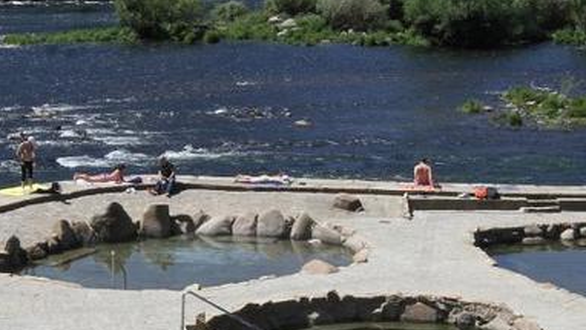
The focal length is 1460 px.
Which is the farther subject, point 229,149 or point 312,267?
point 229,149

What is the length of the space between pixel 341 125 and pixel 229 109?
6.43 metres

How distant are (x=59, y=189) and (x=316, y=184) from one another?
691cm

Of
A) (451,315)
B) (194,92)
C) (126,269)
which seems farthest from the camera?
(194,92)

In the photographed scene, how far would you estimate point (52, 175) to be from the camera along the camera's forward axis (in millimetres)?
46837

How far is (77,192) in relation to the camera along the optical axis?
38.8 metres

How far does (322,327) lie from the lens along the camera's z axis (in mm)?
27763

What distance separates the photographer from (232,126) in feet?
194

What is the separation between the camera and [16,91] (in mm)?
69502

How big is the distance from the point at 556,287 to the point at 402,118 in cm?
3295

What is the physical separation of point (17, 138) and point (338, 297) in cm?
2943

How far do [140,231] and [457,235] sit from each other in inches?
319

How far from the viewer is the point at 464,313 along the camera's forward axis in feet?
90.7

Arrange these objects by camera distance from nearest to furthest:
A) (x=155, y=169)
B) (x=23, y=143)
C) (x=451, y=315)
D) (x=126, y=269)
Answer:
(x=451, y=315) < (x=126, y=269) < (x=23, y=143) < (x=155, y=169)

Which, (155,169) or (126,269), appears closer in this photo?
(126,269)

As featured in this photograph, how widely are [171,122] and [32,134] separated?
6371mm

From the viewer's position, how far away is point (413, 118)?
200ft

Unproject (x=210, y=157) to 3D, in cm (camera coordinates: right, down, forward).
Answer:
(-288, -27, 5114)

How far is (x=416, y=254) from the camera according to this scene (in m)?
32.0

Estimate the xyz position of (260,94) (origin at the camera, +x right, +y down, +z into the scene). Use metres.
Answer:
(-1.57, -3.35, 69.54)

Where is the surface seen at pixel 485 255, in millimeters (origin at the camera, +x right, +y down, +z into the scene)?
(4213, 1980, 31805)

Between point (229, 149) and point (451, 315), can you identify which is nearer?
point (451, 315)

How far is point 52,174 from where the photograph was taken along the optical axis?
1855 inches
